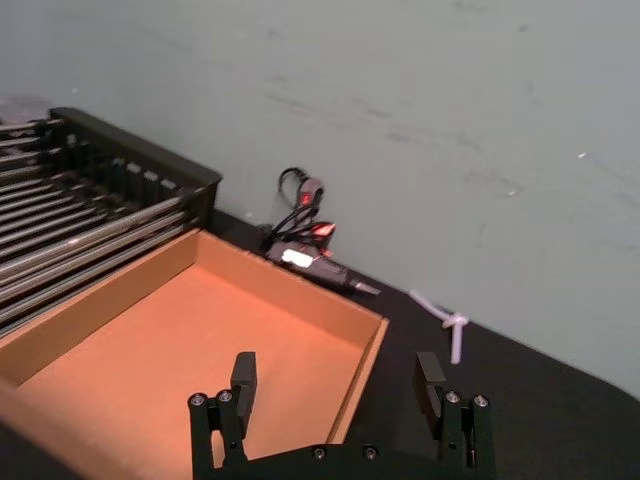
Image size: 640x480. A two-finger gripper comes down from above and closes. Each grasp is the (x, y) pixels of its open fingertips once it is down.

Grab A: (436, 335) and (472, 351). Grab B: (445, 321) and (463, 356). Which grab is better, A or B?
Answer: A

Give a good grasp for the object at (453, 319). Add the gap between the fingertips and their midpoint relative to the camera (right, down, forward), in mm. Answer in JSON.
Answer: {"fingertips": [[422, 321], [480, 347]], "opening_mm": 62, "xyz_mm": [131, 90, 400]}

